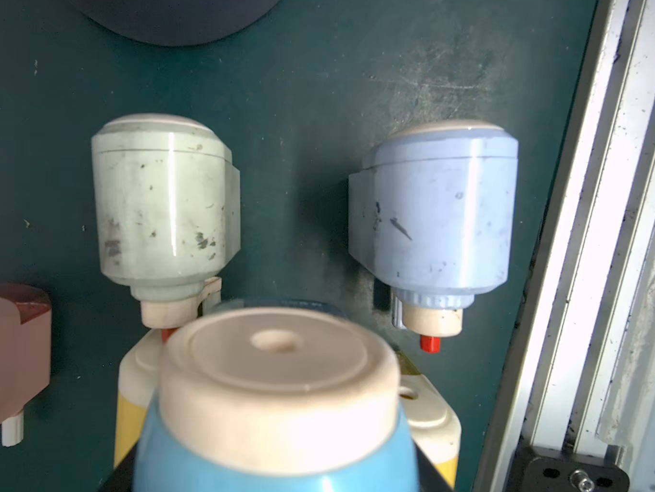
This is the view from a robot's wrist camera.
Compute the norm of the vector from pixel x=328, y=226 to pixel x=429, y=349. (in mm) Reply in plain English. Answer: I'd say 90 mm.
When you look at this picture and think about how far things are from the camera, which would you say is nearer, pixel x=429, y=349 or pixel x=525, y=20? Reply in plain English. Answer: Pixel x=429, y=349 sits closer.
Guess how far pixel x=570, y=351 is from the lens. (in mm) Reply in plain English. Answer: Maybe 245 mm.
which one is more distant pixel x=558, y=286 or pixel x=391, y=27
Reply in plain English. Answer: Pixel x=558, y=286 is the more distant one.
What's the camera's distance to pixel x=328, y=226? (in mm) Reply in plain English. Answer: Roughly 213 mm from the viewpoint.
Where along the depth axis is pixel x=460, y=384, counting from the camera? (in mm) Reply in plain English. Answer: Pixel x=460, y=384 sits about 238 mm away.
